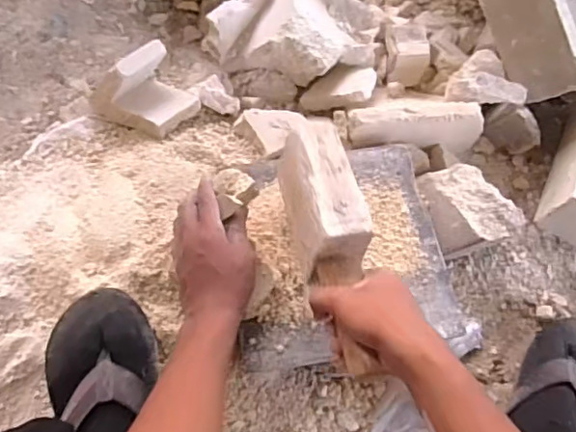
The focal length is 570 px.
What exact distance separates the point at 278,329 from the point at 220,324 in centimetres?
12.9

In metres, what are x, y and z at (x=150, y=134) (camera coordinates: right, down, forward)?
(-0.170, -0.100, 0.702)

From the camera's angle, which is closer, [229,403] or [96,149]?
[229,403]

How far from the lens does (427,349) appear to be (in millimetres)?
430

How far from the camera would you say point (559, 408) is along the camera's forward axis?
0.61 m

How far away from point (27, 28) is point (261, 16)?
13.43 inches

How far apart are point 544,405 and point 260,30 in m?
0.57

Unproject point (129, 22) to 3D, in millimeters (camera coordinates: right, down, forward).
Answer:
(-229, -280, 825)

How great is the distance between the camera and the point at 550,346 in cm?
67.3

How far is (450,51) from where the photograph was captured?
80.6 centimetres

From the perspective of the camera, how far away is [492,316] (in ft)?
2.34

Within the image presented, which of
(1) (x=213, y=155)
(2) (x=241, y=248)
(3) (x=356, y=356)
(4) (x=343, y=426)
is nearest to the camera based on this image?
(3) (x=356, y=356)

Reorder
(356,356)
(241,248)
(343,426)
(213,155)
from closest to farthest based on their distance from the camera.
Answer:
1. (356,356)
2. (241,248)
3. (343,426)
4. (213,155)

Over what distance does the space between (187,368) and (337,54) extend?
46.7 centimetres

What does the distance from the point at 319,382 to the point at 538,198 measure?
1.305 feet

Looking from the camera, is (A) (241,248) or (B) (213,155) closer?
(A) (241,248)

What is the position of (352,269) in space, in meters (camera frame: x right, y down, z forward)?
(0.060, 0.050, 0.531)

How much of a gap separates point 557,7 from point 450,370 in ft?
1.58

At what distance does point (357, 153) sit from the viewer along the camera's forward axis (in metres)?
0.71

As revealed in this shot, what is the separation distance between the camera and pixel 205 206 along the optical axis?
56.8 centimetres

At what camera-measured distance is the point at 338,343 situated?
510 mm

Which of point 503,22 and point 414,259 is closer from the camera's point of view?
point 414,259

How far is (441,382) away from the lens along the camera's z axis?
0.41 m
